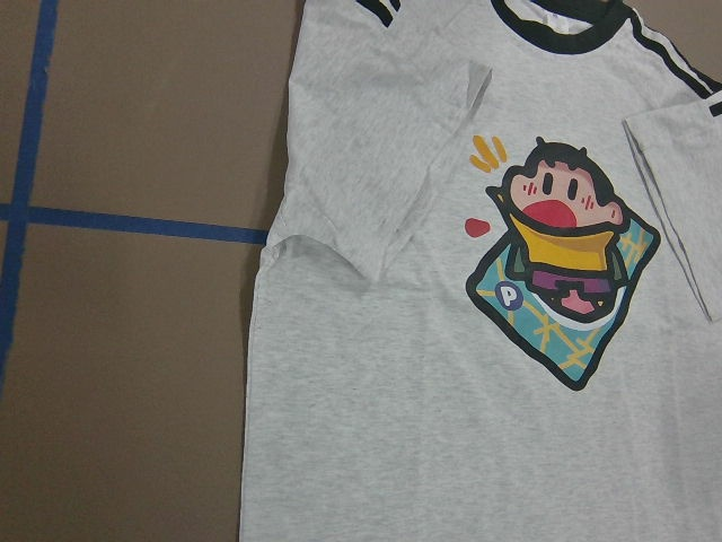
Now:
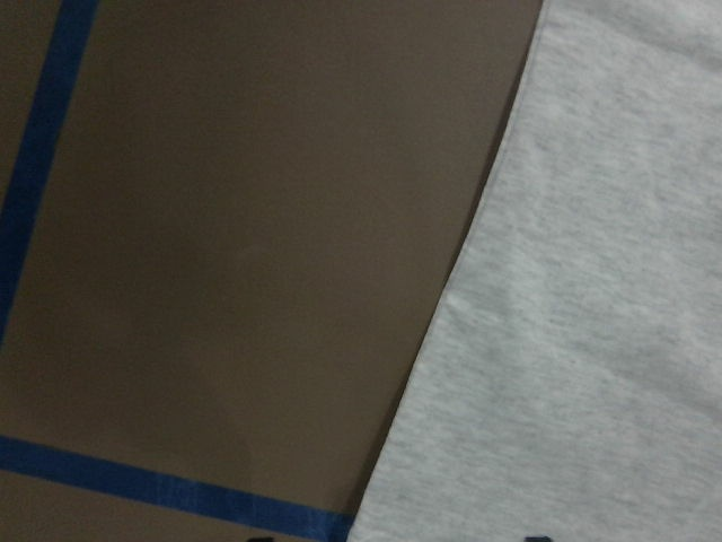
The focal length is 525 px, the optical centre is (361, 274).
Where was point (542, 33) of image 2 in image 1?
out of view
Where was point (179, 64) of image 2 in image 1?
out of view
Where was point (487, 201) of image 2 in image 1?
out of view
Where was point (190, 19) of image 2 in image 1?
out of view
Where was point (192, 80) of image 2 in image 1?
out of view
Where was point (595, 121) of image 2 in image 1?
out of view
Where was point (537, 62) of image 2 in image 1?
out of view
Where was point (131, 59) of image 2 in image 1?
out of view
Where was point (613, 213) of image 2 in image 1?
out of view
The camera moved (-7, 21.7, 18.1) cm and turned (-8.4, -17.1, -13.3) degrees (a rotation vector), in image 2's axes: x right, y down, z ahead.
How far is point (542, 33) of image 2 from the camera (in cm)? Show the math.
Same point in image 1: out of view, so can't triangulate
Depth ≈ 16.6 cm
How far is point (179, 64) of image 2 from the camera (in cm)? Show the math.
Same point in image 1: out of view, so can't triangulate
Depth ≈ 15.6 cm
